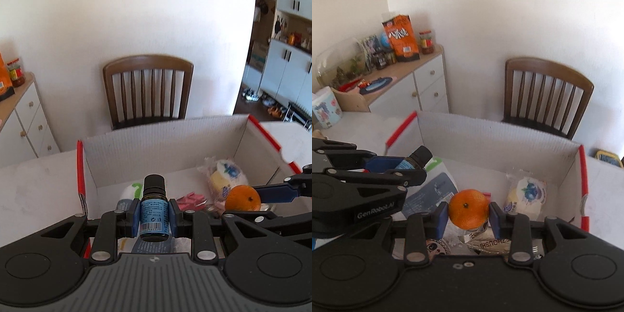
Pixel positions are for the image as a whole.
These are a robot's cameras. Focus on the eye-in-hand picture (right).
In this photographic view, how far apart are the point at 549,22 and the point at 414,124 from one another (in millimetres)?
816

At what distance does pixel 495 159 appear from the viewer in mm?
314

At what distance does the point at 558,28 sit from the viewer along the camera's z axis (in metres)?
0.612

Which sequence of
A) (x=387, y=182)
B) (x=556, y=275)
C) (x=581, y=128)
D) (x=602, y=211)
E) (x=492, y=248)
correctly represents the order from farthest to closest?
(x=581, y=128)
(x=602, y=211)
(x=492, y=248)
(x=387, y=182)
(x=556, y=275)

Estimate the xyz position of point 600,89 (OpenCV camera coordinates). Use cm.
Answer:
(72.4, -37.3, 72.9)

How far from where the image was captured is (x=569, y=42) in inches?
25.21

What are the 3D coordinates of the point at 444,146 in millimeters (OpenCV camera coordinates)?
(-45, -18, 336)

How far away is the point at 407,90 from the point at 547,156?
657 mm

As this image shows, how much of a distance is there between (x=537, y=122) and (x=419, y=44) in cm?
81.6

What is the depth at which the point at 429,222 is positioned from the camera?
0.313 feet

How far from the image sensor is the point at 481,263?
5.3 centimetres

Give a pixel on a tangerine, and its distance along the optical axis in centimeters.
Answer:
(469, 208), 13.2 centimeters

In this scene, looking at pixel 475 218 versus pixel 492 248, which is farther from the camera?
pixel 492 248

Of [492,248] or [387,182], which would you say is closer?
[387,182]

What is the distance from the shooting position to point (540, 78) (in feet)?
2.688

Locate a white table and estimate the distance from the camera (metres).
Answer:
(617, 192), 0.279 metres

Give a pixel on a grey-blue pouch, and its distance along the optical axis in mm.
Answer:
[435, 192], 265 mm

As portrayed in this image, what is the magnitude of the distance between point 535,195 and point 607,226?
17.4 centimetres

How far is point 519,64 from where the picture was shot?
2.550 ft

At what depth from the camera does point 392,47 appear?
754 millimetres
